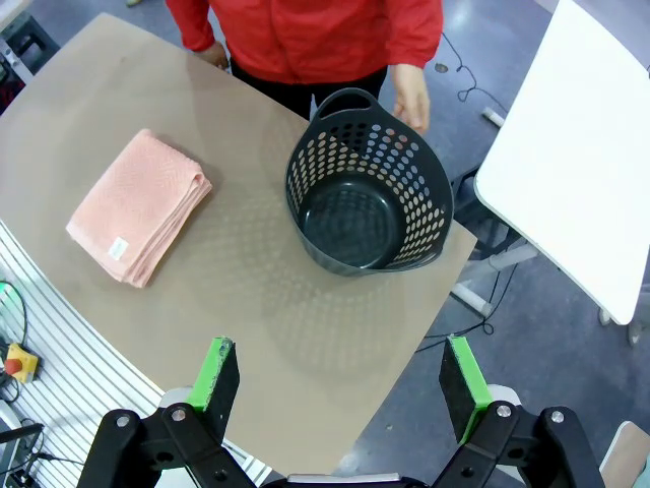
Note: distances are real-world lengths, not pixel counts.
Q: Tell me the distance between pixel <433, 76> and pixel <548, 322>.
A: 155.4 centimeters
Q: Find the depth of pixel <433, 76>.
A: 196.1 centimeters
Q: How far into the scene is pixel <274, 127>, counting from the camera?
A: 73.0 centimeters
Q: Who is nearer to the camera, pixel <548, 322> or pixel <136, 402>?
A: Pixel <136, 402>
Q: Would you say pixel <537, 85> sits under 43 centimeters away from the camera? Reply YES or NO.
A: NO
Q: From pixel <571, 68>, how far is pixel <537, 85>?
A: 23.7 centimeters
